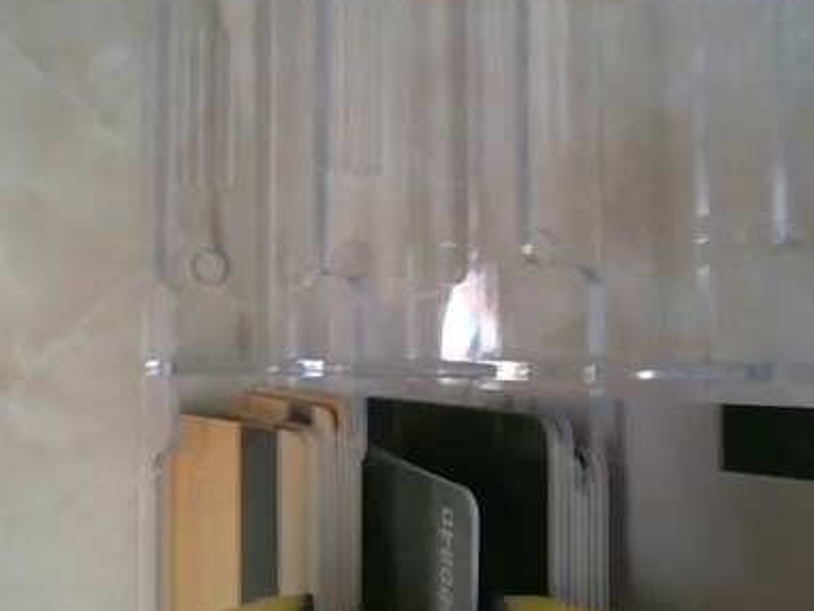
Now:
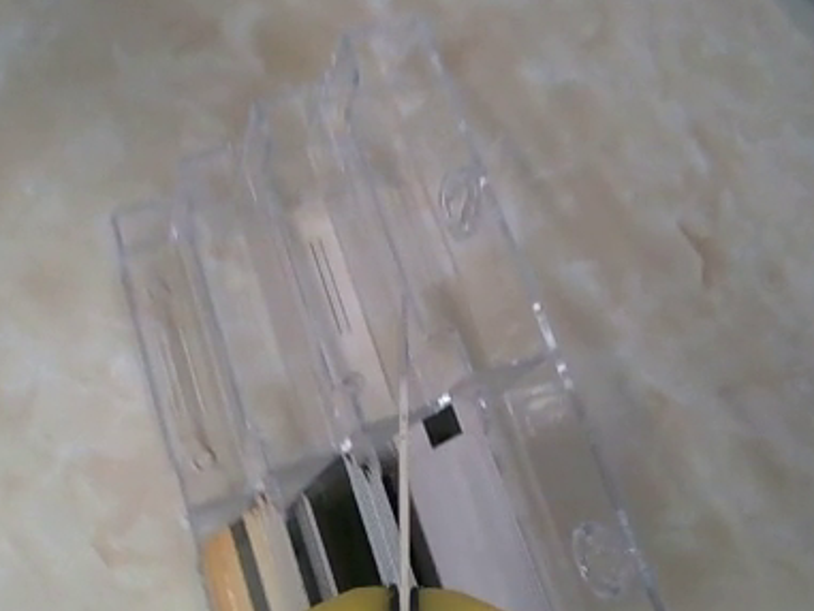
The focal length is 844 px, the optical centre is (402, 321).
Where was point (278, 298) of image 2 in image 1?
[407, 42]
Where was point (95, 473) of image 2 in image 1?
[20, 228]
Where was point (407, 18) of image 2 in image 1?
out of view
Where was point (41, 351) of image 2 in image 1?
out of view
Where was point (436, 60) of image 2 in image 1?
out of view
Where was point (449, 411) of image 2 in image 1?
out of view
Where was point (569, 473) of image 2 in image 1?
hidden
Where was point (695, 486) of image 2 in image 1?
out of view
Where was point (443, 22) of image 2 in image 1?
out of view
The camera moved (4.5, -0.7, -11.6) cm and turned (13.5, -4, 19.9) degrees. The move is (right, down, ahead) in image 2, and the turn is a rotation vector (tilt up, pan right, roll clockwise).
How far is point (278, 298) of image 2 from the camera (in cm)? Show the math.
Match in image 1: (407, 42)
Lens distortion: small
Without the rotation = (407, 42) rotated by (-13.5, 4, -19.9) degrees = (406, 251)
Parallax in x = 406 - 278 = 128 px
Pixels from centre = 406 - 402 = 4 px
Depth = (focal length * move right - pixels from centre * move ahead) / parallax = (844 * 4.5 - 4 * (-11.6)) / 128 = (3798 - (-46.4)) / 128 = 3844.4 / 128 = 30.0 cm
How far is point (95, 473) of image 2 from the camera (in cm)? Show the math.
Match in image 1: (20, 228)
Lens distortion: small
Without the rotation = (20, 228) rotated by (-13.5, 4, -19.9) degrees = (107, 549)
Parallax in y = 549 - 473 = 76 px
Pixels from centre = 549 - 321 = 228 px
Depth = (focal length * move down - pixels from centre * move ahead) / parallax = (844 * (-0.7) - 228 * (-11.6)) / 76 = (-590.8 - (-2644.8)) / 76 = 2054 / 76 = 27.0 cm
